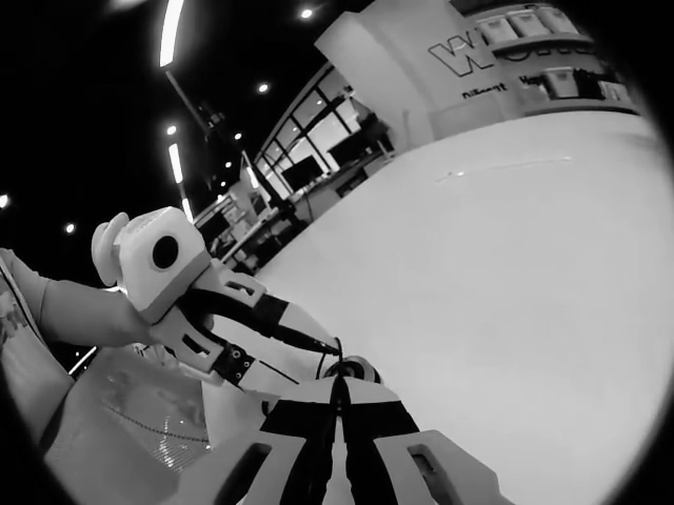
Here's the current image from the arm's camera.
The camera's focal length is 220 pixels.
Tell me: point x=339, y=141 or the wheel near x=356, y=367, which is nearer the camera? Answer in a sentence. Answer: It looks like the wheel near x=356, y=367 is nearer.
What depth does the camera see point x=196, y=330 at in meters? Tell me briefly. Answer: Maybe 0.125 m.
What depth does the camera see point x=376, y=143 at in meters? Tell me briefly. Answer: Close to 2.110 m.
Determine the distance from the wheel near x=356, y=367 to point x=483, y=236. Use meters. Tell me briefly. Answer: About 0.180 m.
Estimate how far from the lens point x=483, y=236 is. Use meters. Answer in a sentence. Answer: I'd estimate 0.195 m.
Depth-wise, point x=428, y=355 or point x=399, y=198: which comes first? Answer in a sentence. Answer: Point x=428, y=355 is closest.
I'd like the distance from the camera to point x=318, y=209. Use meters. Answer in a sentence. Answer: It's roughly 2.040 m from the lens.
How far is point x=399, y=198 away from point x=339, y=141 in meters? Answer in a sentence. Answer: It comes to 3.342 m.
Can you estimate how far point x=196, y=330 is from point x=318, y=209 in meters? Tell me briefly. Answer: Best guess: 2.005 m.
